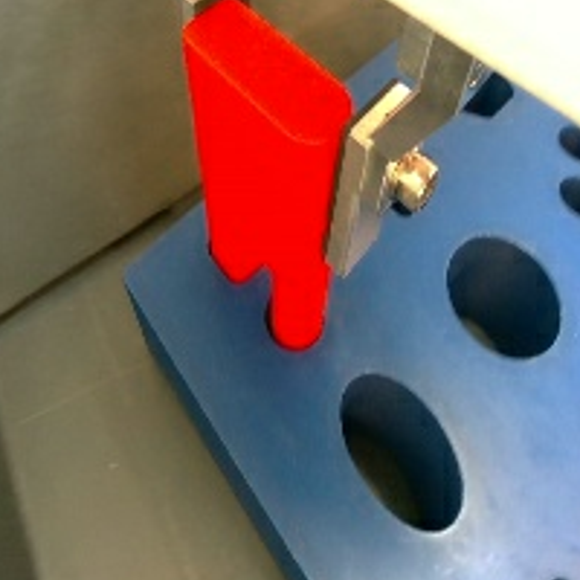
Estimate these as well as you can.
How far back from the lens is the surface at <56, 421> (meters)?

0.204

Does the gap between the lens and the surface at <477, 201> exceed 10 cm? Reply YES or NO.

YES

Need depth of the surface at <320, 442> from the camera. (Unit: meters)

0.163

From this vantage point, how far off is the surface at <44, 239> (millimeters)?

223

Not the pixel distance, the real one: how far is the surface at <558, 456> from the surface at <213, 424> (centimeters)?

12.0

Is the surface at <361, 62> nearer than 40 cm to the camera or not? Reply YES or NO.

YES

